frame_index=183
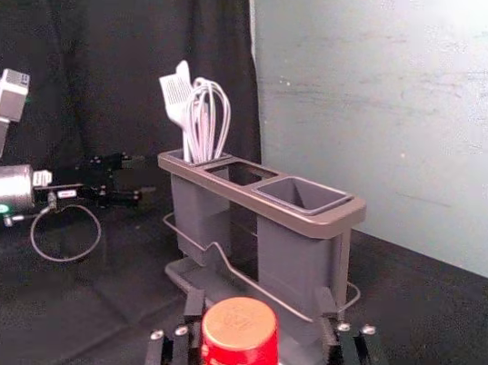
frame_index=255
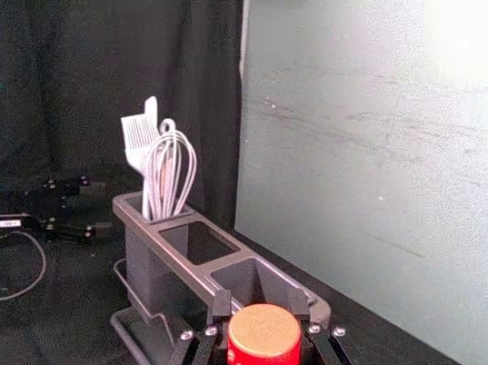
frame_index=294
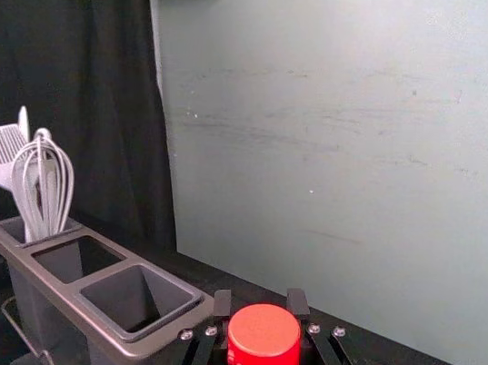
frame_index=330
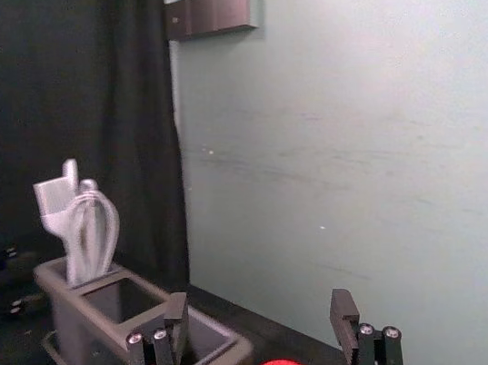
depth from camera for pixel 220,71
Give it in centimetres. 87
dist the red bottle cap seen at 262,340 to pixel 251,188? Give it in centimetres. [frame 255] 92
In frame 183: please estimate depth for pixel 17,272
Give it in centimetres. 47
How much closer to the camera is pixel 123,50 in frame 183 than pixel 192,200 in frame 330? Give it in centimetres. 16
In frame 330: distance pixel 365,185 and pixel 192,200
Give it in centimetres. 50
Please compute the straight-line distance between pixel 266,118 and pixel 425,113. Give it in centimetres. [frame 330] 33
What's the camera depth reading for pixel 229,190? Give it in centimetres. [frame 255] 106
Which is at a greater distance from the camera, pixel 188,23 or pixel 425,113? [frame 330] pixel 188,23
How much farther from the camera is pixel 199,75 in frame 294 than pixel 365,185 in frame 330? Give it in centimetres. 14
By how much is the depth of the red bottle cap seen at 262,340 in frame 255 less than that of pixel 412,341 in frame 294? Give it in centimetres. 59
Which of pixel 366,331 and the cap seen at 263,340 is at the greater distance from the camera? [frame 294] pixel 366,331
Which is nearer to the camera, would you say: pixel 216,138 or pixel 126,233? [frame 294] pixel 126,233
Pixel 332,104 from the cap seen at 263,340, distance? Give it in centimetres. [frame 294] 62
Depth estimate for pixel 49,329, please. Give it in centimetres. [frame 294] 30
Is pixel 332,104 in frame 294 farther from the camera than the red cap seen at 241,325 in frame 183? yes
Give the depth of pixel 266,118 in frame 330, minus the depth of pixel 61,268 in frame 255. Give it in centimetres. 32
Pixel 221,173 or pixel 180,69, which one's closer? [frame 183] pixel 221,173
